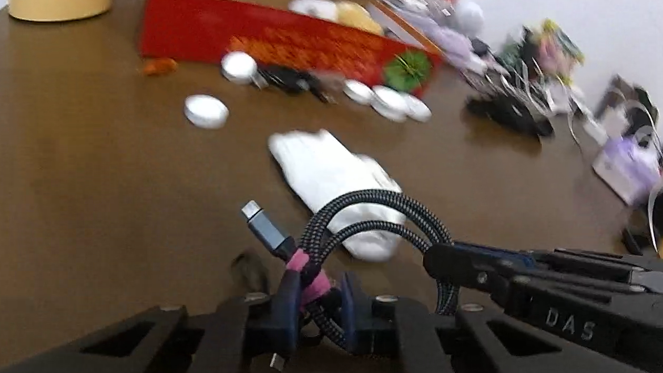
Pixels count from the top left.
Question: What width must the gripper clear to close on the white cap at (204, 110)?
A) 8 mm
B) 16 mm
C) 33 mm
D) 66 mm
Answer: C

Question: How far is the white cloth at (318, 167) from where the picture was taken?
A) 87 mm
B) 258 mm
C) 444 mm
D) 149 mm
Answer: B

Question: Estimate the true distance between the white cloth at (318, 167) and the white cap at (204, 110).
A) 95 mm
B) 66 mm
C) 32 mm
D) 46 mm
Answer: A

